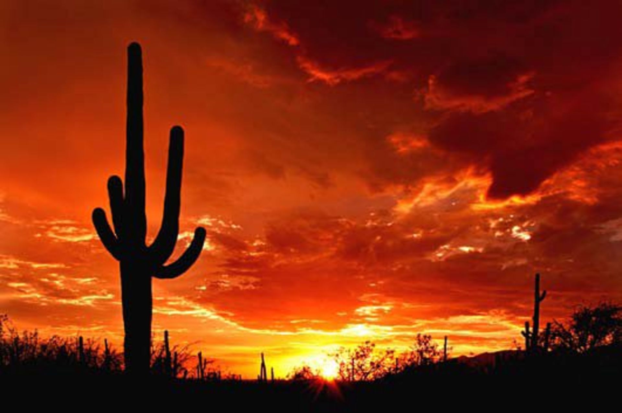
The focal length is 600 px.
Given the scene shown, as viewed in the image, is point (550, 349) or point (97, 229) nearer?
point (97, 229)

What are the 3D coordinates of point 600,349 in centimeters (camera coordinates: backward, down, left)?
(-1845, 441, -891)

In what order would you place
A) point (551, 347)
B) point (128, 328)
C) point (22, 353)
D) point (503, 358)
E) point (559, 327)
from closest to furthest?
point (128, 328) < point (503, 358) < point (22, 353) < point (551, 347) < point (559, 327)

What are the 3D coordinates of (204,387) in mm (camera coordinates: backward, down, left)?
(-15523, 4695, 2748)

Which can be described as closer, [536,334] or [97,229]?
[97,229]

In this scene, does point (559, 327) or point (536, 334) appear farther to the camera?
point (559, 327)

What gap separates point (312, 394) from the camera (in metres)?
18.6

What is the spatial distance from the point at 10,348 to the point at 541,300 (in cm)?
2100

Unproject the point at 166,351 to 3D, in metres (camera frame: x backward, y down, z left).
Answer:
(-15.62, 3.80, 3.77)

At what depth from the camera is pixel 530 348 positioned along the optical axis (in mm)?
17844

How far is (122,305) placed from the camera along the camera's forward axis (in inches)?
379

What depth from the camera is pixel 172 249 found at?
999 centimetres

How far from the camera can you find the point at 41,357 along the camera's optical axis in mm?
16453

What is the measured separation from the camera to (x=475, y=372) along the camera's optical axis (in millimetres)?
14992

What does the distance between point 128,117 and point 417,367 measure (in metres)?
12.4

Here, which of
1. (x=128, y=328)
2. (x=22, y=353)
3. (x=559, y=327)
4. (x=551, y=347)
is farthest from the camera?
(x=559, y=327)

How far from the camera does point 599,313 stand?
116 ft

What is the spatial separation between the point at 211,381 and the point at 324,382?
8244mm

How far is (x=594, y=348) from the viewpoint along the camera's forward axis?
18875 mm

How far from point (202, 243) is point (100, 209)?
1891 millimetres

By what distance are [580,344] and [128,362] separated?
30.4 meters

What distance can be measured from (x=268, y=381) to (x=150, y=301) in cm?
1552

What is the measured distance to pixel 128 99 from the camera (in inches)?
399
